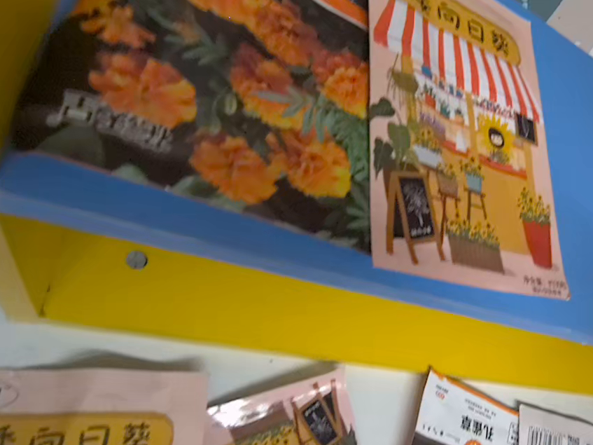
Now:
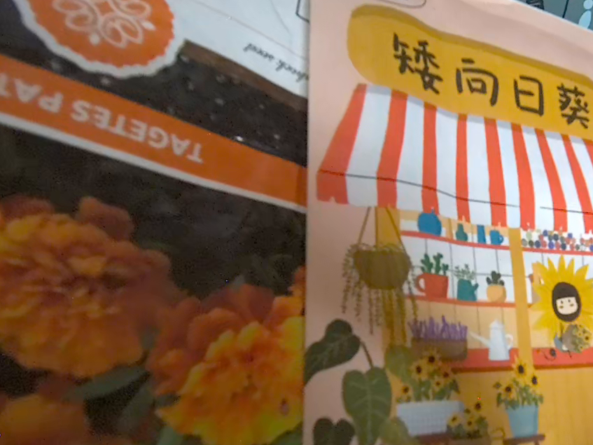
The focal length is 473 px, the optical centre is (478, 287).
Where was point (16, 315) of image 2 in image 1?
[264, 32]
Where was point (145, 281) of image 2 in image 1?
[307, 37]
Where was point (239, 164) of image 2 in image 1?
[341, 1]
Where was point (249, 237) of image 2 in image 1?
[347, 34]
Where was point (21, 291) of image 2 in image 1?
[264, 24]
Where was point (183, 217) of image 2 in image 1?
[321, 16]
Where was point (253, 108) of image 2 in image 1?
out of view
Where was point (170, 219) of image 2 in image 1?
[316, 15]
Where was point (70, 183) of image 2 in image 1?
out of view
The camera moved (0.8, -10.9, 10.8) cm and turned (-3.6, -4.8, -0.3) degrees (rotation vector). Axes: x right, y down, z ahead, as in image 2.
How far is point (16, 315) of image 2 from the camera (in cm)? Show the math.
Match in image 1: (264, 32)
Lens distortion: small, but non-square pixels can throw off triangulation
Depth ≈ 7.6 cm
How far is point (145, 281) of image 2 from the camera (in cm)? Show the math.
Match in image 1: (307, 37)
Lens distortion: small, but non-square pixels can throw off triangulation
Depth ≈ 8.7 cm
